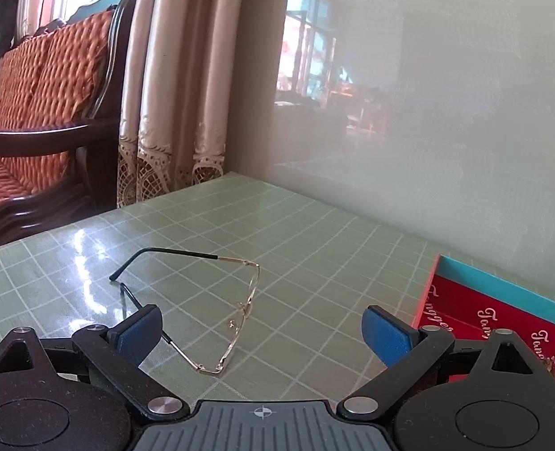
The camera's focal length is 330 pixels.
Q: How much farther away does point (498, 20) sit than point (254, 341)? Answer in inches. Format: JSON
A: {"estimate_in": 4.1}
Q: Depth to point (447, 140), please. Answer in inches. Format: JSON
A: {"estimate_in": 16.9}
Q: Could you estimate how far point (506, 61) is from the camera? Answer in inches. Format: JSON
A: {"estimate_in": 13.6}
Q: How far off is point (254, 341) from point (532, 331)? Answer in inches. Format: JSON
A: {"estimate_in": 10.3}
